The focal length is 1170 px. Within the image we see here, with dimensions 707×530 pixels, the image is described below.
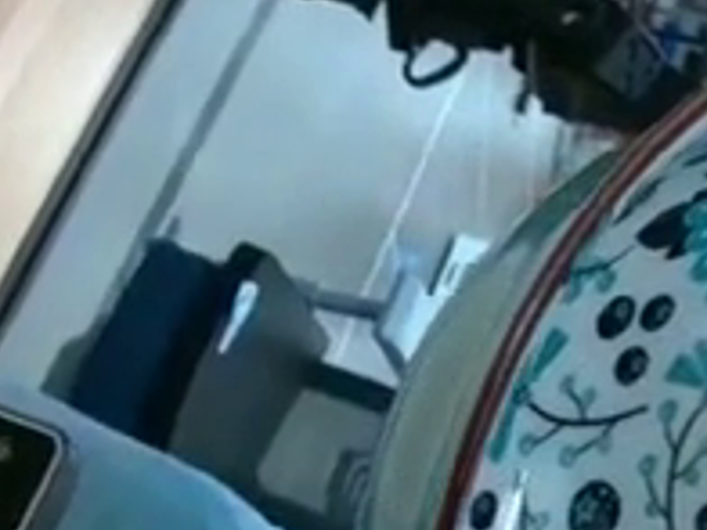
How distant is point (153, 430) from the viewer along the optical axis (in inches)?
51.30

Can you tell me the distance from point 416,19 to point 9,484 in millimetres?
474

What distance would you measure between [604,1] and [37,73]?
0.41 meters

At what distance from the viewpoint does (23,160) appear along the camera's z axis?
1.420ft

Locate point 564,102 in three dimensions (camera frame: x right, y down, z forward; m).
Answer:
(0.130, -0.099, 0.748)

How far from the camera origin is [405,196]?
417.5cm

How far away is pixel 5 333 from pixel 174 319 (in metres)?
0.91

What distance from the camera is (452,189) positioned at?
4.74m

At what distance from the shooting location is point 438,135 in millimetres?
4350

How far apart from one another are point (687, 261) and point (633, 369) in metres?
0.02

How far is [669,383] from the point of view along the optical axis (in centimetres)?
15.5

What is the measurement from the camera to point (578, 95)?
0.74 meters

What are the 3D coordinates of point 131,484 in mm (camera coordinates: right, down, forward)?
(-167, 165, 860)

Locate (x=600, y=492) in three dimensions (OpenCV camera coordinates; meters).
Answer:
(0.033, 0.030, 0.155)

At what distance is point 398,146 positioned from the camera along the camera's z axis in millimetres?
3904

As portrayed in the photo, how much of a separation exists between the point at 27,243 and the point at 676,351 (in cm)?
34.1

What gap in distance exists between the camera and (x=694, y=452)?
0.16 metres
